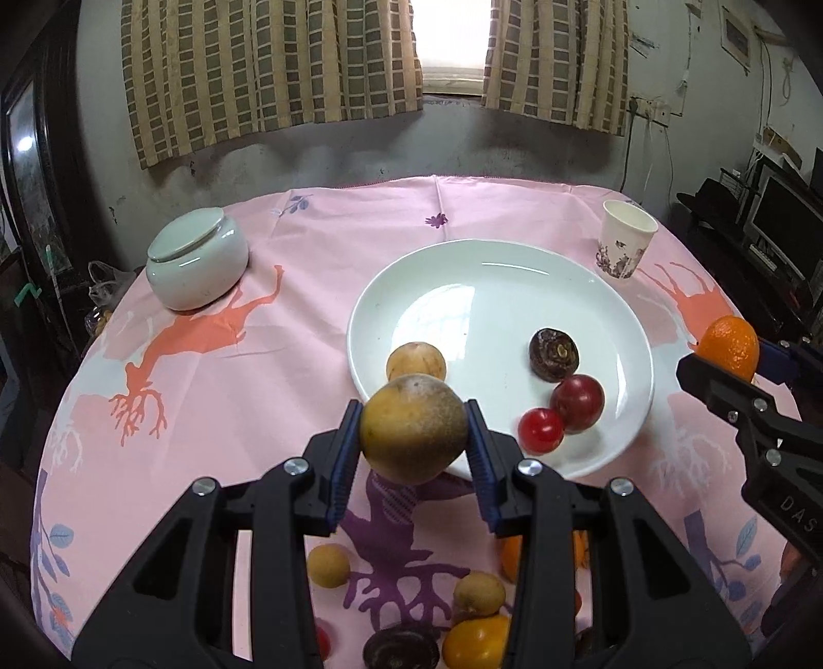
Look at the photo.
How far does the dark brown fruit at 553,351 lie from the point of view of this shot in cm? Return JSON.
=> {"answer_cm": 22.3}
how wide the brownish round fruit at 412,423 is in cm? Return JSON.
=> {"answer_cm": 3.9}
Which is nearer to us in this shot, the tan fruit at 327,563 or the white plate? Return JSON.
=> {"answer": "tan fruit"}
